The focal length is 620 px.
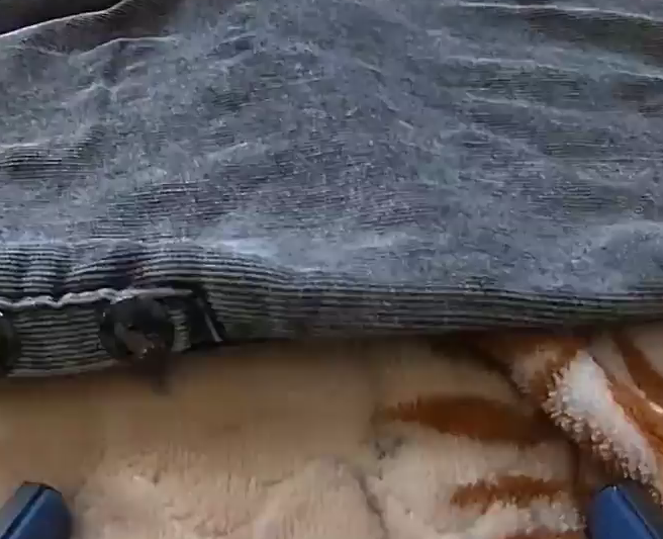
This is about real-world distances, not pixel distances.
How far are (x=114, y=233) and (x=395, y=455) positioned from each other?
7.9 centimetres

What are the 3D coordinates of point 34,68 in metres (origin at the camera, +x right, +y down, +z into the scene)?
(-0.096, -0.067, 0.179)

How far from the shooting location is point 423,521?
9.8 centimetres

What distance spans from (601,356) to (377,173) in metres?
0.063

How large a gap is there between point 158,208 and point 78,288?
0.032 m

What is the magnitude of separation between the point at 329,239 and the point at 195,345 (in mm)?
35

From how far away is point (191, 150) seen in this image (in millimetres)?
154

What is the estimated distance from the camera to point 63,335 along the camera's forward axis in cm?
11.1

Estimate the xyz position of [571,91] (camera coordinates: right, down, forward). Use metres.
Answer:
(0.071, -0.053, 0.169)

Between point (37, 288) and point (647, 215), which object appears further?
point (647, 215)

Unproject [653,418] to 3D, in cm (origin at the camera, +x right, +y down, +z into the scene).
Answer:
(6.1, 2.7, 10.4)

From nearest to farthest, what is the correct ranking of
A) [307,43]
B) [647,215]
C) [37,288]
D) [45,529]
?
[45,529]
[37,288]
[647,215]
[307,43]

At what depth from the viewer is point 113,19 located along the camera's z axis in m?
0.199

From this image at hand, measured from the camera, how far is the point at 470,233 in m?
0.127

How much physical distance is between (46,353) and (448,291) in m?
0.078

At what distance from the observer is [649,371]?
11.4cm

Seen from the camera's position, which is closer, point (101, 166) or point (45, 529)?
point (45, 529)

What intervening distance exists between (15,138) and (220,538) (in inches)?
5.00

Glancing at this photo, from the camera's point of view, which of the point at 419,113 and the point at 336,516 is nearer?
the point at 336,516

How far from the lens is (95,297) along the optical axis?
0.111 meters

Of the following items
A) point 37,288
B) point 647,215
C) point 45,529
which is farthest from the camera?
point 647,215

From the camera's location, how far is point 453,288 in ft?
0.376

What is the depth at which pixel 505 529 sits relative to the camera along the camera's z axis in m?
0.096
